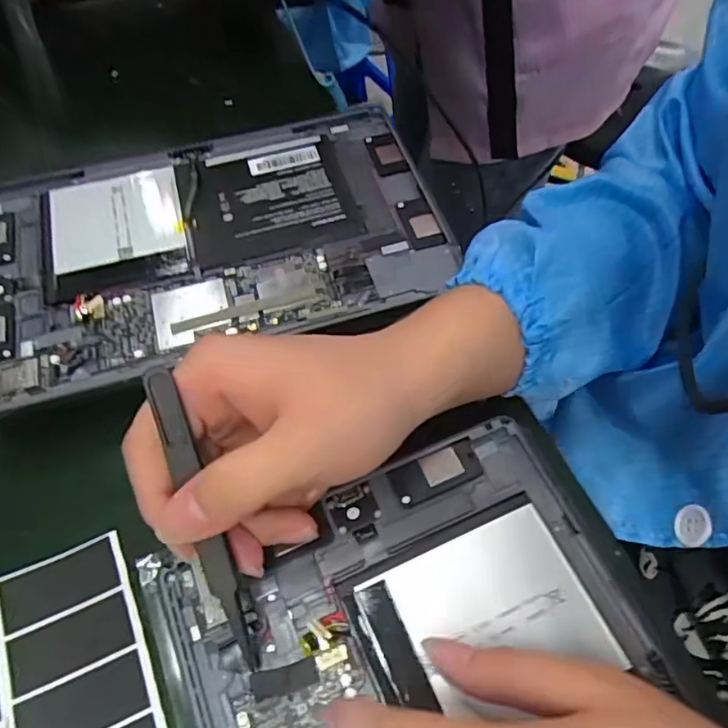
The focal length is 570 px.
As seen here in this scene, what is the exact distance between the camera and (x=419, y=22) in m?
0.615

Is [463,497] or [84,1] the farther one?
[84,1]

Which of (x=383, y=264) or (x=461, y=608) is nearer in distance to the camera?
(x=461, y=608)

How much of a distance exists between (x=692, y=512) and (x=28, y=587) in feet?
1.015

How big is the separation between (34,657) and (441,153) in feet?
2.117

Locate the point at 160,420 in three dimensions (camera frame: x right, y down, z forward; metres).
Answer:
(-0.068, 0.020, 0.197)

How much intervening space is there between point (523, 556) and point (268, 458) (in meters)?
0.115

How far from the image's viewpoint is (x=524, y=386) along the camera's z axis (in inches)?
10.75

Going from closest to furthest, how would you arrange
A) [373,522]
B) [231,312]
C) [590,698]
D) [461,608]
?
[590,698]
[461,608]
[373,522]
[231,312]

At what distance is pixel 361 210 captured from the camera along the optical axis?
0.349 meters

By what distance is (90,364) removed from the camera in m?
0.298

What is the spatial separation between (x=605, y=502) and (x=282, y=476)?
0.197 m

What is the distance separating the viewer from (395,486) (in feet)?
0.811

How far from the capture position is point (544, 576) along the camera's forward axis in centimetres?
22.1

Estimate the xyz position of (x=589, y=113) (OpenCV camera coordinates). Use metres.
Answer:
(0.251, -0.275, 0.638)

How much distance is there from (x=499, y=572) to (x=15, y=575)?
0.710ft

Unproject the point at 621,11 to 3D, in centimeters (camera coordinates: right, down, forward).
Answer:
(24.2, -32.8, 54.7)

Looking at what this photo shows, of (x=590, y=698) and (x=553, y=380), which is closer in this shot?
(x=590, y=698)

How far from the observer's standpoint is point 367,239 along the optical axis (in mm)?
336

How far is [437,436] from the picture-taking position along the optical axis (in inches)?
10.22

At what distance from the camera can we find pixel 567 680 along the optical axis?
0.535 ft

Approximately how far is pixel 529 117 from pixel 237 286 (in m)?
0.449

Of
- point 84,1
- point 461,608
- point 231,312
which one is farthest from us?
point 84,1
